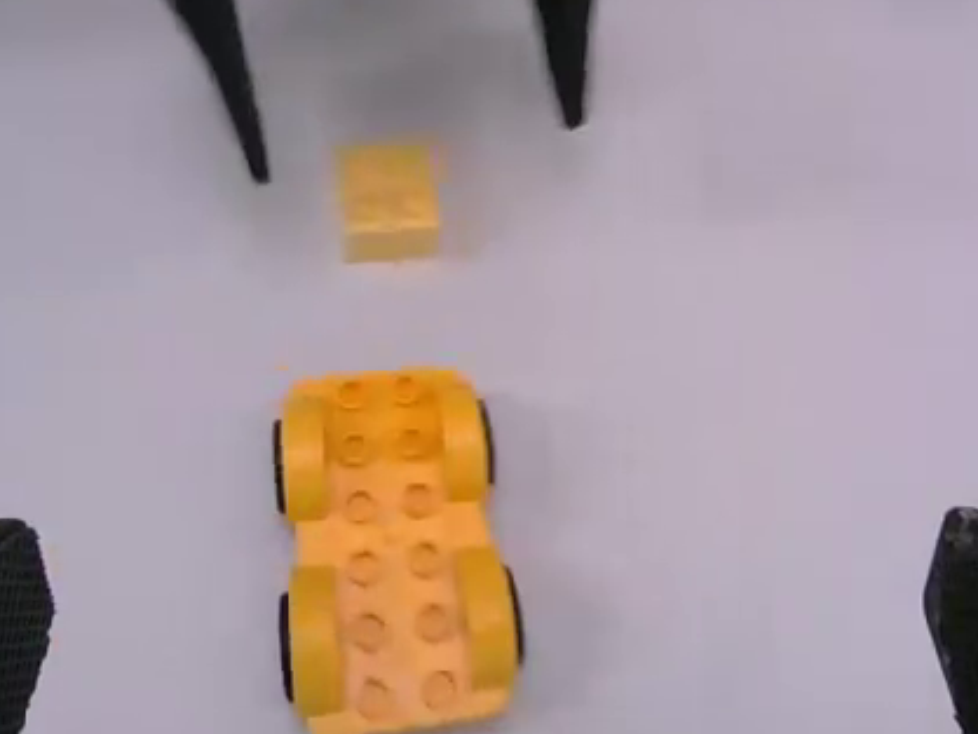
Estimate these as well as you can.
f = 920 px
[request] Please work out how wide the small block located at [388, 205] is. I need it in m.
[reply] Approx. 0.033 m
